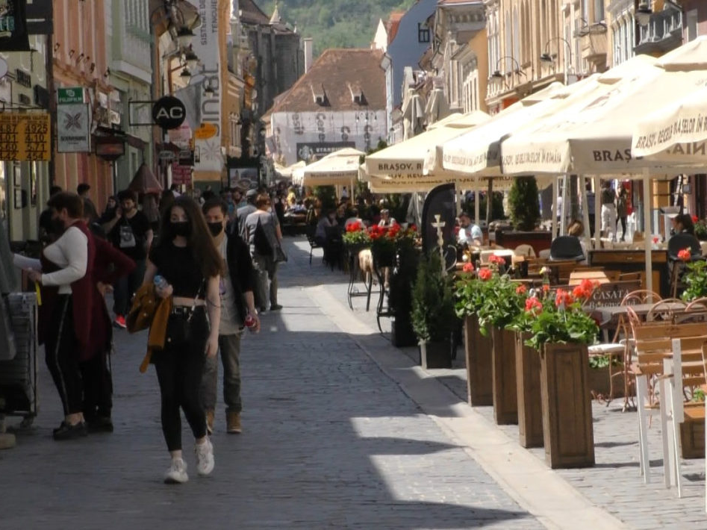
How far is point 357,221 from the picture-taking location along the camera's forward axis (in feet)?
105

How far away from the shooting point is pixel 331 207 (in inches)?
2271

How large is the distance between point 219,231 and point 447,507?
3.21 meters

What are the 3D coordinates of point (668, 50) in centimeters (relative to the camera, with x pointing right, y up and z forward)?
(908, 619, 4932)

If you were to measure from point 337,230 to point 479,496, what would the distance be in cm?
2990

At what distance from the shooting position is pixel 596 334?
10.2 m

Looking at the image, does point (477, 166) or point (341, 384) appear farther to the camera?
point (477, 166)

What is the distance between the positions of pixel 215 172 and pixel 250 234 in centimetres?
4478

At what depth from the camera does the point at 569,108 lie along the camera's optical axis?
17.1 metres

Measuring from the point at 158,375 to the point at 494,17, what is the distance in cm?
6994

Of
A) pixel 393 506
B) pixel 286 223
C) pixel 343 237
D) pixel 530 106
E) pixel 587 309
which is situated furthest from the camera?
pixel 286 223

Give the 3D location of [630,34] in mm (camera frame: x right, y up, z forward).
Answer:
(8604, 7155, 53126)

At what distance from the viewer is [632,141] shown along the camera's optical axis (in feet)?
42.0

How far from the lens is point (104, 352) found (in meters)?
12.2

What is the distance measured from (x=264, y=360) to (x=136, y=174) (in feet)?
54.6

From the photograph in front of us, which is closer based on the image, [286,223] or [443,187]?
[443,187]

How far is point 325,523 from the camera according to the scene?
27.7 ft

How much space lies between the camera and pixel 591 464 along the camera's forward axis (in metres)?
10.2

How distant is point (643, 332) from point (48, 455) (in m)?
3.94

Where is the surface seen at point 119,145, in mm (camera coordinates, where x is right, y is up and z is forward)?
(-4766, 2436, 34733)

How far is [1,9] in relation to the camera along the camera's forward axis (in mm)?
18923

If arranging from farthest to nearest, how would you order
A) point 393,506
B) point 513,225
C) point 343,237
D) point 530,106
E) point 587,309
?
1. point 513,225
2. point 343,237
3. point 530,106
4. point 587,309
5. point 393,506

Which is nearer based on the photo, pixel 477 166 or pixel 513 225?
pixel 477 166
